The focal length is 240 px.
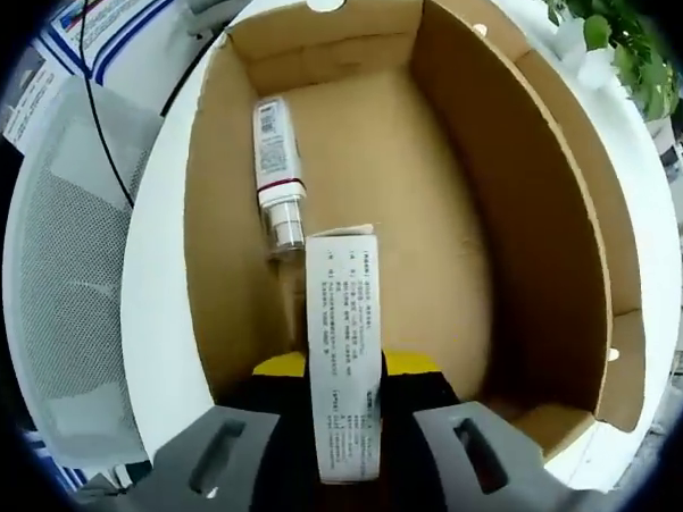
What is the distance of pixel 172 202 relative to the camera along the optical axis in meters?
0.170

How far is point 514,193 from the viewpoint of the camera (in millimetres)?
105

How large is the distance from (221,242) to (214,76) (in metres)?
0.095

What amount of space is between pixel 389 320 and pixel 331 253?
70 mm

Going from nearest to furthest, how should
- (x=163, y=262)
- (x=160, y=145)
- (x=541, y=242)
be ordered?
(x=541, y=242) < (x=163, y=262) < (x=160, y=145)

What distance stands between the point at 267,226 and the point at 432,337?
12.1cm

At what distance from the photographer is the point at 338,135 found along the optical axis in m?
0.161

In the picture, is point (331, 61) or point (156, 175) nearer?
point (331, 61)

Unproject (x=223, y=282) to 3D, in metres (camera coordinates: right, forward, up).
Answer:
(-0.047, 0.087, -0.011)

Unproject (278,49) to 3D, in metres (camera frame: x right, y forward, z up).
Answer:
(-0.049, 0.127, 0.157)

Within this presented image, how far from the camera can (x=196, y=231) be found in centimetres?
7.5

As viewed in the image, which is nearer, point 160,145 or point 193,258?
point 193,258

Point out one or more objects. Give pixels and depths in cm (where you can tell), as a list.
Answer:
- box floor (435,206): 14.7 cm
- narrow white printed carton (344,353): 8.8 cm
- cable (97,123)
- mesh chair (72,285)
- small white bottle (276,171): 13.0 cm

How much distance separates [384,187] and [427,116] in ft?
0.254

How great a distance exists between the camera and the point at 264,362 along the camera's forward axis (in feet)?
0.303

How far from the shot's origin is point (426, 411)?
59mm

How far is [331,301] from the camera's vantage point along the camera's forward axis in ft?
0.298

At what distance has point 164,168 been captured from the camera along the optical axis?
178mm
